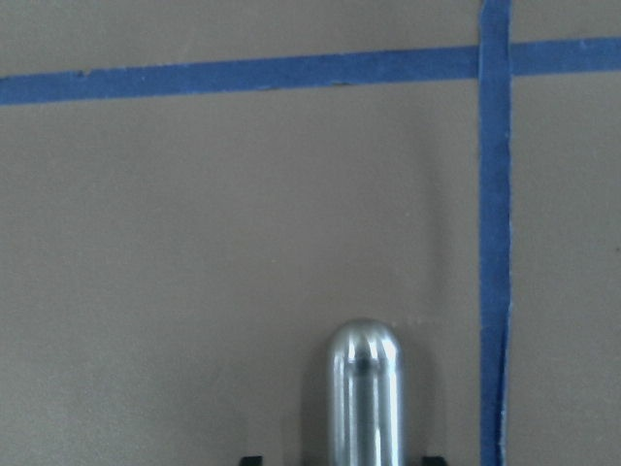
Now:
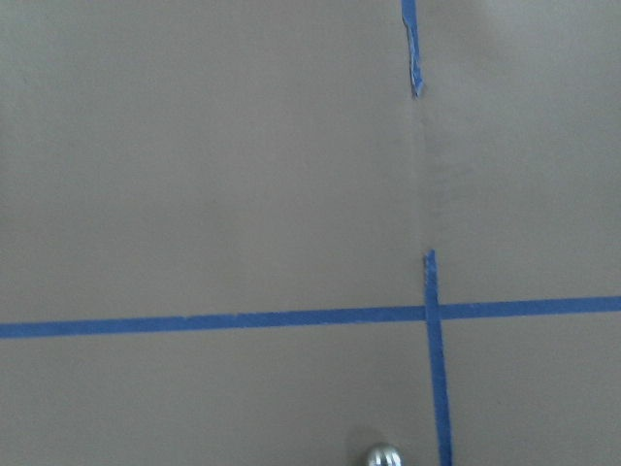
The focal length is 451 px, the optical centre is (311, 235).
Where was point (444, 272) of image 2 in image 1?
out of view
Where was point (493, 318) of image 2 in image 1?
out of view
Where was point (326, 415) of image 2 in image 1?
[265, 264]
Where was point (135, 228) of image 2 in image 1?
out of view
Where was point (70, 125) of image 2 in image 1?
out of view
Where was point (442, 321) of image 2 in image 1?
[515, 80]
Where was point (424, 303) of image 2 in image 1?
[478, 40]
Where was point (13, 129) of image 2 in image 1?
out of view
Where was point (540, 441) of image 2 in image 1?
out of view
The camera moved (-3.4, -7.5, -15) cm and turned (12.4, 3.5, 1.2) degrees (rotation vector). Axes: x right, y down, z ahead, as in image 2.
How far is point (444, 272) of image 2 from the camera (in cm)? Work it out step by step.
In image 1: out of view, so can't triangulate
Depth by eye ≈ 30.3 cm
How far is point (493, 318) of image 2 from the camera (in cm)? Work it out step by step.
In image 1: out of view, so can't triangulate
Depth by eye ≈ 29.9 cm
